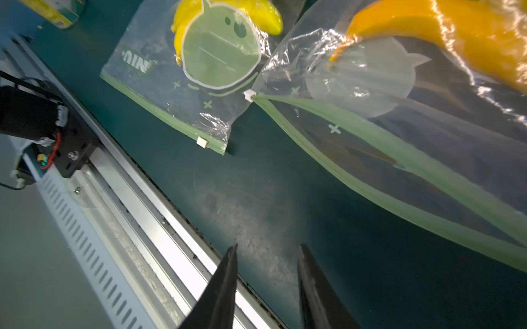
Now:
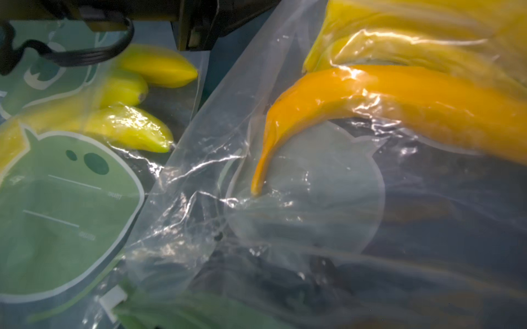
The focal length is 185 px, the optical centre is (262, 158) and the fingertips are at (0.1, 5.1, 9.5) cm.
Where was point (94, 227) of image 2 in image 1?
[234, 65]
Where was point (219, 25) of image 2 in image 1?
out of view
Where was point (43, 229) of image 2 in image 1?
[209, 60]
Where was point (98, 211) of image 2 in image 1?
[236, 58]
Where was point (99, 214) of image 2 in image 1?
[237, 60]
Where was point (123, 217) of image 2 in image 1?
[250, 64]
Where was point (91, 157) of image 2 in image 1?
[238, 24]
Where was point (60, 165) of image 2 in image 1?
[219, 26]
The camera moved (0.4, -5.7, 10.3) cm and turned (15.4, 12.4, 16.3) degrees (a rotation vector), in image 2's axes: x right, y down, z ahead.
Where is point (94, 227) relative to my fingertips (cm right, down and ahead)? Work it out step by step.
In image 1: (234, 65)
Lens distortion: small, but non-square pixels can throw off triangulation
Estimated depth ~ 12.9 cm
Right of the camera ~ -11.7 cm
Down from the camera ~ 4.5 cm
Offset = (right, down, depth) - fingertips = (-11.7, 4.5, 12.9) - (0.1, 5.1, 9.5) = (-11.8, -0.6, 3.4) cm
Is that point where the fingertips would close? no
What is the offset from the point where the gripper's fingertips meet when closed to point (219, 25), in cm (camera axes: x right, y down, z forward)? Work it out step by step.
In image 1: out of view, so can't triangulate
Estimated depth ~ 12.1 cm
Right of the camera ~ -2.8 cm
Down from the camera ~ -8.1 cm
Offset = (right, down, depth) - fingertips = (-2.8, -8.1, 12.1) - (0.1, 5.1, 9.5) = (-2.9, -13.2, 2.6) cm
Is that point where the fingertips would close? no
